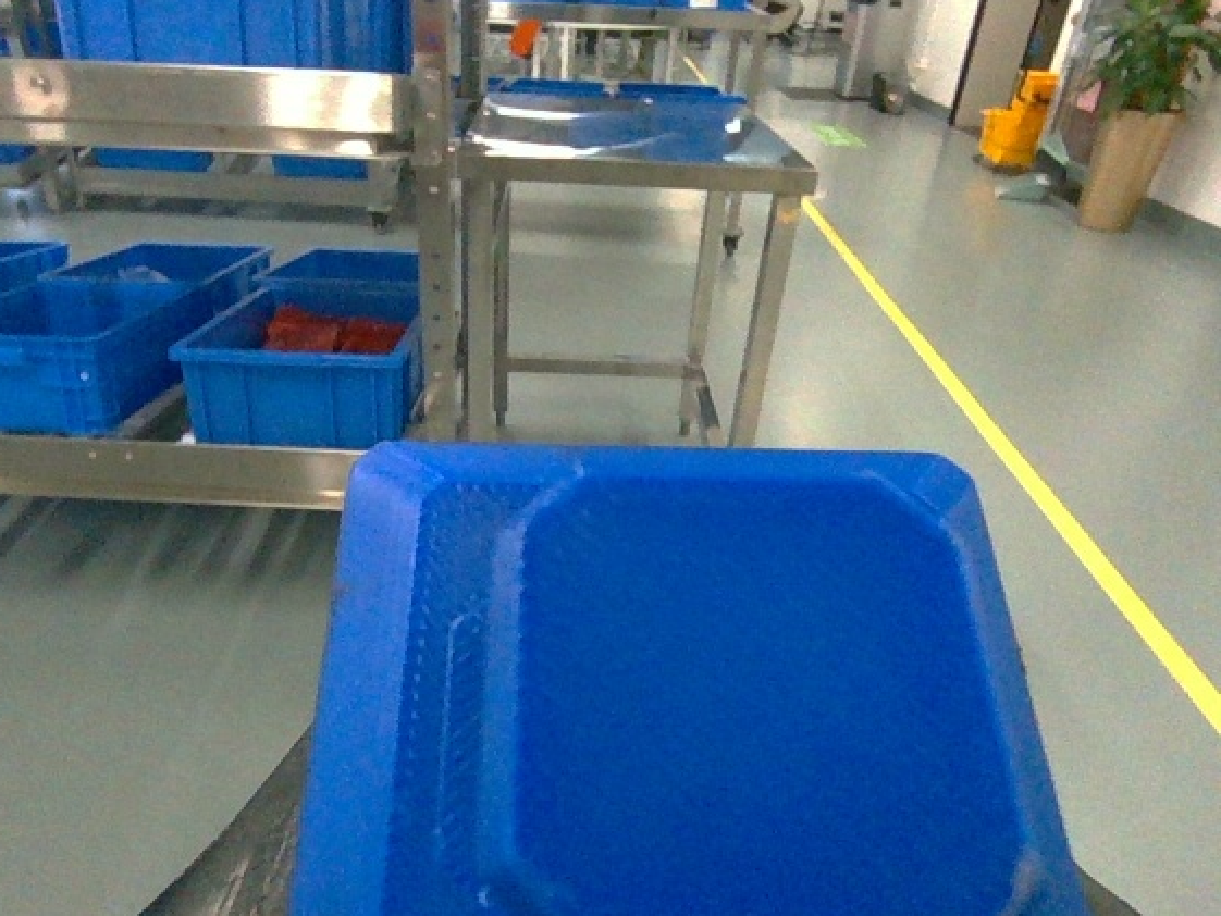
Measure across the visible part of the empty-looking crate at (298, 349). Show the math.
True size: about 36.8 cm
Edges: (175, 349), (418, 349)
Size in the image = 418 - 175 = 243 px
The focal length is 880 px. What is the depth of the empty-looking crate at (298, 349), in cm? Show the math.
Depth = focal length * true size / size in the image = 880 * 36.8 / 243 = 133.3 cm
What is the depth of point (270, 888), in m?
0.067
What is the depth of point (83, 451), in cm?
138.3
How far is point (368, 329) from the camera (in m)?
1.688
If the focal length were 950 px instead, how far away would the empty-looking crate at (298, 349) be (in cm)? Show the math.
Depth = focal length * true size / size in the image = 950 * 36.8 / 243 = 143.9 cm
